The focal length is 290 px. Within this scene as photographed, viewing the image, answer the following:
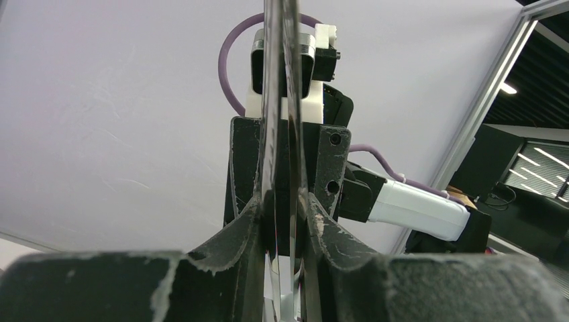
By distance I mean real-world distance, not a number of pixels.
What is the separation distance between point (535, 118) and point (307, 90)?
174.25 inches

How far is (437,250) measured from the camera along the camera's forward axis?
1.450ft

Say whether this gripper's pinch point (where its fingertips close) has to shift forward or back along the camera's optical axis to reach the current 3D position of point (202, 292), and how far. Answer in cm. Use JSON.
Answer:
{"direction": "back", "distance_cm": 11.2}

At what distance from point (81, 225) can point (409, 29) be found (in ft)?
2.87

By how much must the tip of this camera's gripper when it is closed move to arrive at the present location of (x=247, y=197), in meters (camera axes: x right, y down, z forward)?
(-0.024, 0.004, 0.034)

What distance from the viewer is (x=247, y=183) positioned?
0.18 metres

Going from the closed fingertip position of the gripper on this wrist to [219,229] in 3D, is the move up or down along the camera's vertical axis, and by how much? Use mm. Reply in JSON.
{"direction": "down", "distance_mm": 141}

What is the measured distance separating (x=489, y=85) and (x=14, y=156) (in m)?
1.10

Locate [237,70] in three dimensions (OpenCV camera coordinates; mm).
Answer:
(-113, -201, 635)

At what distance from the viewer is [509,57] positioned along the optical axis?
2.360 ft

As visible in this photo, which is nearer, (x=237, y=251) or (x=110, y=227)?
(x=237, y=251)

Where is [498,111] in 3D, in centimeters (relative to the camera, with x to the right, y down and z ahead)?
(270.9, -65.7, 370.8)

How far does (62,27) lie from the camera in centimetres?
56.8

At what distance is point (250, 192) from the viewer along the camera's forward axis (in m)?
0.18

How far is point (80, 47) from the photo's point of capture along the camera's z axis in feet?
1.90

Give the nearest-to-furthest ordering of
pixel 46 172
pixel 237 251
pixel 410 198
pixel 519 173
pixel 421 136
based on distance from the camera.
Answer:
pixel 237 251
pixel 410 198
pixel 46 172
pixel 421 136
pixel 519 173

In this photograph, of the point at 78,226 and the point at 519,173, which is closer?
the point at 78,226

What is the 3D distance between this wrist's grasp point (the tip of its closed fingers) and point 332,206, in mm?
49

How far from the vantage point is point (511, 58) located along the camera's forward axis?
0.72 meters

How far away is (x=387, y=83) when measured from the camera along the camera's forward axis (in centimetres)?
69.5

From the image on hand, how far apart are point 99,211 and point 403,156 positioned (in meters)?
0.73

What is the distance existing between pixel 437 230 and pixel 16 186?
808 millimetres

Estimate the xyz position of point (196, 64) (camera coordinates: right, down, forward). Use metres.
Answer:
(-0.198, -0.210, 0.619)

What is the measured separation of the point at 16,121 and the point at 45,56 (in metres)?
0.15

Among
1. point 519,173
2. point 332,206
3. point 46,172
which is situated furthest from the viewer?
point 519,173

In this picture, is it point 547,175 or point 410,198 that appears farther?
point 547,175

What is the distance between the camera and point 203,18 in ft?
1.99
